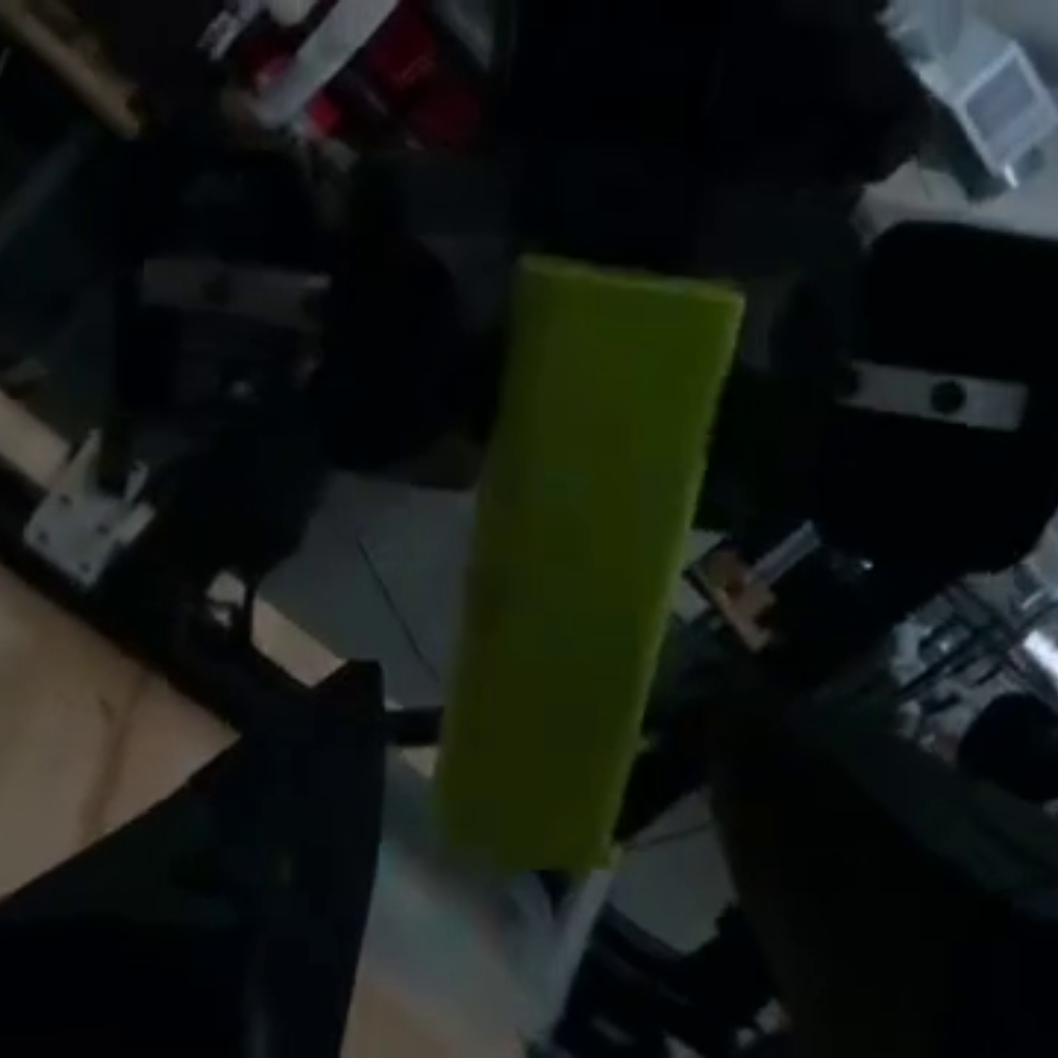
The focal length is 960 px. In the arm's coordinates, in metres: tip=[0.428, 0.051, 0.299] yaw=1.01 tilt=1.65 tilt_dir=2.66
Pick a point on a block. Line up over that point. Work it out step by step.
Block: pixel (583, 559)
Going straight down, the gripper lands at: (544, 703)
Gap right in the picture: about -0.008 m, after correcting for the viewing angle (in raw pixels, the point is right of the landing spot)
Gap up in the picture: about 0.005 m
Picture right, in the arm's axes = (cos(yaw), sin(yaw)) = (cos(1.01), sin(1.01)) = (0.532, 0.847)
Picture up, in the arm's axes = (-sin(yaw), cos(yaw)) = (-0.847, 0.532)
Move = gap right * picture right + gap up * picture up = -0.008 * (0.532, 0.847) + 0.005 * (-0.847, 0.532) = (-0.008, -0.004) m
Target = tip + move = (0.428, 0.051) + (-0.008, -0.004) = (0.420, 0.047) m
Distance to move = sqrt((-0.008)^2 + (-0.004)^2) = 0.009 m
Already lined up (within 0.02 m)? 0.009 < 0.02, so yes
